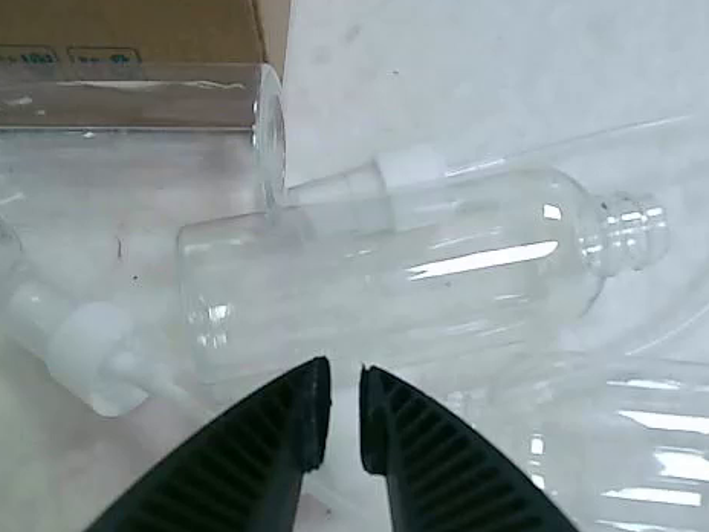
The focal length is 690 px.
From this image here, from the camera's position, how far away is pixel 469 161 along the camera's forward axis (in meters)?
0.207

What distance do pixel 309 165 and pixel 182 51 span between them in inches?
1.81

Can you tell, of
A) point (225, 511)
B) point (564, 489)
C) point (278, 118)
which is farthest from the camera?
point (278, 118)

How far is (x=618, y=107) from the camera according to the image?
21.8 cm

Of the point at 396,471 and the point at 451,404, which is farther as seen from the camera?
the point at 451,404

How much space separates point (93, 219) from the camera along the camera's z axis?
0.650ft

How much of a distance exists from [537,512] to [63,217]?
158mm

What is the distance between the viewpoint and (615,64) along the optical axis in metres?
0.227

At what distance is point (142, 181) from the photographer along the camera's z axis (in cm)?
20.4

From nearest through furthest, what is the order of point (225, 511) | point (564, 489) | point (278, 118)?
point (225, 511) < point (564, 489) < point (278, 118)

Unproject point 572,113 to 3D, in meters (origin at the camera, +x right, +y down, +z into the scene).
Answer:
(0.068, -0.047, 0.216)

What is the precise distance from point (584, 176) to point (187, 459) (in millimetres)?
148

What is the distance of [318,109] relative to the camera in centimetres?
21.8

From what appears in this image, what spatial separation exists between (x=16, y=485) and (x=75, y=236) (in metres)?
0.069

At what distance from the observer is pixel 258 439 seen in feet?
0.366

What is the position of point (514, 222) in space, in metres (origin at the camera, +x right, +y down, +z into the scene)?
(0.045, -0.012, 0.192)

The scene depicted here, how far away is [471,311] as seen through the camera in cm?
18.1

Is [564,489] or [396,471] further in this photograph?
[564,489]

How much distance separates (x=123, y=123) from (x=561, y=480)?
0.159m

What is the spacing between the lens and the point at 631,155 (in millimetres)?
208

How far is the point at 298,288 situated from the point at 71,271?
6.2 cm

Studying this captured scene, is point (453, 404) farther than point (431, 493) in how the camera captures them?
Yes

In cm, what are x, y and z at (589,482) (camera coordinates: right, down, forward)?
(5.6, 5.2, 16.1)
